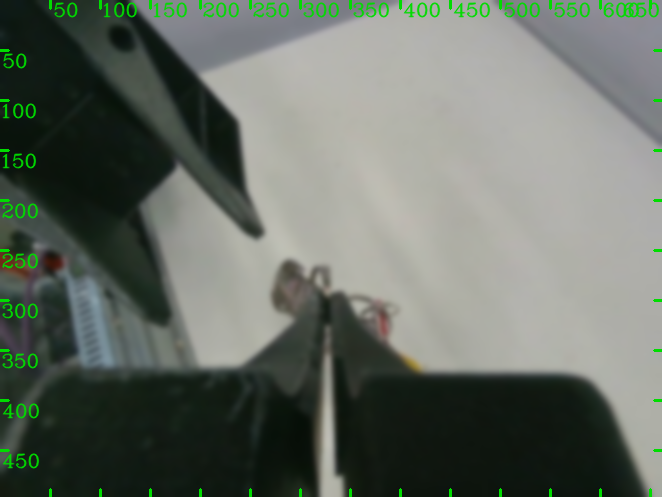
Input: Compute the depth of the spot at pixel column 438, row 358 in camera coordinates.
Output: ~18.0 inches
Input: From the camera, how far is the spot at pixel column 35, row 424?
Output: ~1.3 inches
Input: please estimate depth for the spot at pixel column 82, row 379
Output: ~1.3 inches
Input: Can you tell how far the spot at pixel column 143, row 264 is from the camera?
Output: ~6.7 inches
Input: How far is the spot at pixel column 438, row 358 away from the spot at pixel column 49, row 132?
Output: ~16.3 inches
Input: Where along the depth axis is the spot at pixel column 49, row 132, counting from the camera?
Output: ~6.3 inches
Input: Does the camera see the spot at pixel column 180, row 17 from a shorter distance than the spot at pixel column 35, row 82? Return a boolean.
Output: False
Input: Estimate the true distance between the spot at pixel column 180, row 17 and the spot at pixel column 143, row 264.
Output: ~25.5 inches
